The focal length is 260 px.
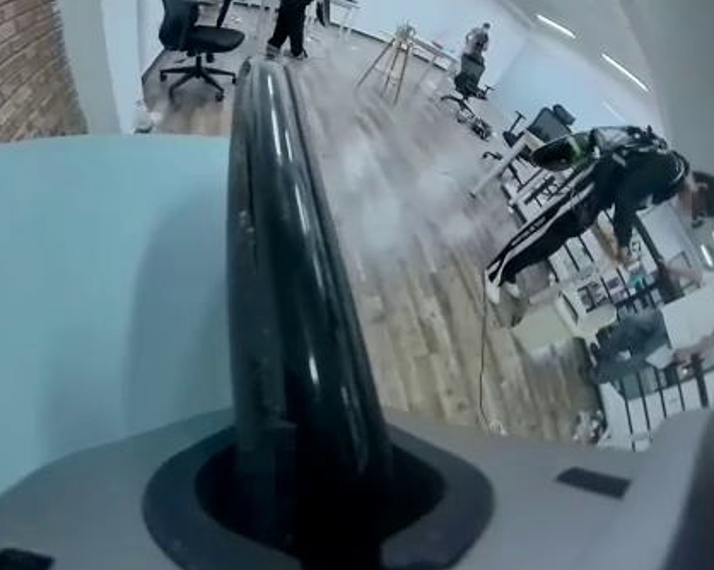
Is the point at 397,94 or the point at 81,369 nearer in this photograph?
the point at 81,369

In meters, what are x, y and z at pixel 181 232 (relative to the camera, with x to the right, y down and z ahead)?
(-0.193, -0.058, 0.242)

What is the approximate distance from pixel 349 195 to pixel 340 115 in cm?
111.7

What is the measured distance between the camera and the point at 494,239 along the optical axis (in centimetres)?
217.2

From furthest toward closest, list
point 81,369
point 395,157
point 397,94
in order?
point 397,94
point 395,157
point 81,369

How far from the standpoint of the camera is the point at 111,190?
22.1 cm

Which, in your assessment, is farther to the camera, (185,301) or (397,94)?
(397,94)

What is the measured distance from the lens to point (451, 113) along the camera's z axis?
12.095 feet

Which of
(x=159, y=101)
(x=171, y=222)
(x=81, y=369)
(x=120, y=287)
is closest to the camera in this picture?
(x=81, y=369)

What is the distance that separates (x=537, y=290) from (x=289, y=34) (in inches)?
155.02

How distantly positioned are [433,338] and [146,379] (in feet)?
4.39

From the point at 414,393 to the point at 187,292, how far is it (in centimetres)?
115.8

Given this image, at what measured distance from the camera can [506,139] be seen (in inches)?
112.30

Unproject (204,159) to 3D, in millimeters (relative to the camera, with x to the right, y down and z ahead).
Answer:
(-209, -178, 297)

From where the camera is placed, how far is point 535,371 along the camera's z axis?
1.65 metres

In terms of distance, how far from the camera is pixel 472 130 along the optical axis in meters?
3.66

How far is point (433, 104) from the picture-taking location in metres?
3.52

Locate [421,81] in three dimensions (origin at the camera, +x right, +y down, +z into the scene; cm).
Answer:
(132.0, -369.7, 401.5)

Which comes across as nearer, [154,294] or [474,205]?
[154,294]

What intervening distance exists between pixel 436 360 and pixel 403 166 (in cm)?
158.0

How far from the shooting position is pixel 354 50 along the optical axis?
3.70 meters

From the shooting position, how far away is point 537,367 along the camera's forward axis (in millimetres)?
1673

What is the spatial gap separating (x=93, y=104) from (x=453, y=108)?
496.5cm
